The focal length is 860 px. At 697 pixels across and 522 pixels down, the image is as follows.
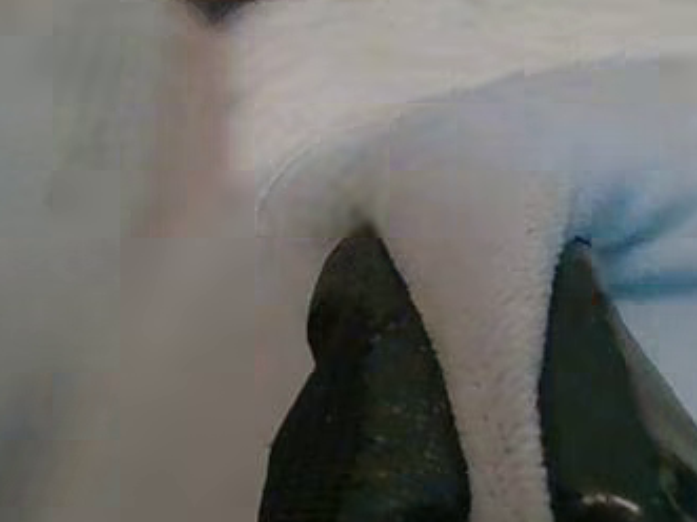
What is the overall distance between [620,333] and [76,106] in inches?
20.14

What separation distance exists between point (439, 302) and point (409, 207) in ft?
0.043

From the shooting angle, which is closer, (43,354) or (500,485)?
(500,485)

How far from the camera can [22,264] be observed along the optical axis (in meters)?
0.389

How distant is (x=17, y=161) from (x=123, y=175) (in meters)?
0.112

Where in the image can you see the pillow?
[683,249]

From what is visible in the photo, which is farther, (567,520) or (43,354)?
(43,354)

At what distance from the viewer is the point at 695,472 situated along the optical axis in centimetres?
6.0

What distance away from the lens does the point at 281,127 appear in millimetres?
744

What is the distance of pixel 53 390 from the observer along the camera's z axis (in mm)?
365

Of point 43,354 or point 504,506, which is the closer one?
point 504,506

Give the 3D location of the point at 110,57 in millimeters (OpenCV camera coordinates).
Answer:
(-174, -149, 637)

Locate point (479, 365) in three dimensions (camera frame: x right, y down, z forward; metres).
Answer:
(0.010, 0.008, 0.065)

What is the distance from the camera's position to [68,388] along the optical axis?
0.375m

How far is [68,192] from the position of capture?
1.526 feet

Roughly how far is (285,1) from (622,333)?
0.961 metres

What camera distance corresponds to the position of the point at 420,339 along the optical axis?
0.223 feet

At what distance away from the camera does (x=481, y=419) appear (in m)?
0.063
